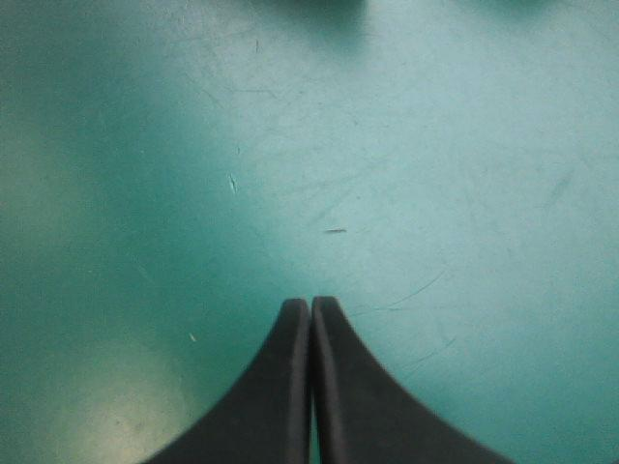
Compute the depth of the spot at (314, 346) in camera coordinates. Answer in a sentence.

The depth of the spot at (314, 346) is 9.5 cm.

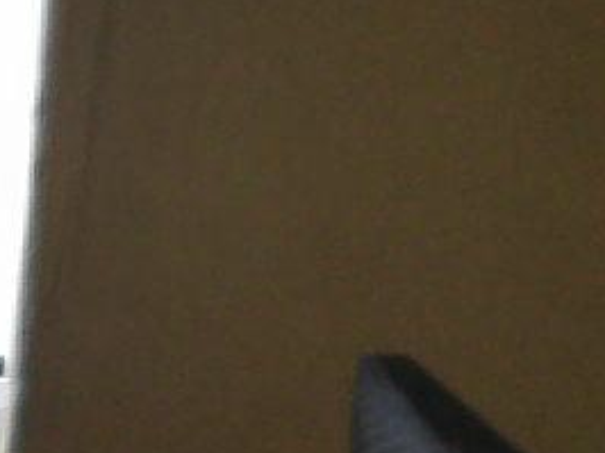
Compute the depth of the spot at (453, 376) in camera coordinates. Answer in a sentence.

The depth of the spot at (453, 376) is 18.2 cm.

